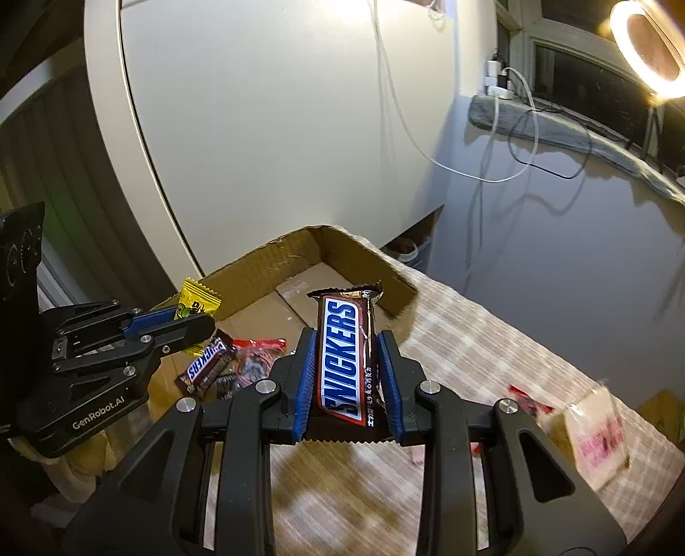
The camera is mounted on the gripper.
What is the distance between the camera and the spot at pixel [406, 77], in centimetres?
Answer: Depth: 36.8cm.
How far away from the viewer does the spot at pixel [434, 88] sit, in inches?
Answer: About 16.9in.
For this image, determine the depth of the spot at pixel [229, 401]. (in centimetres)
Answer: 7.4cm.
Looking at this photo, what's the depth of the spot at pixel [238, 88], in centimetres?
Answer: The spot at pixel [238, 88] sits about 22.4cm away.
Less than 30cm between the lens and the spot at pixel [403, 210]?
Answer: no
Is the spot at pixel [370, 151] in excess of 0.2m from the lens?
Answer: yes
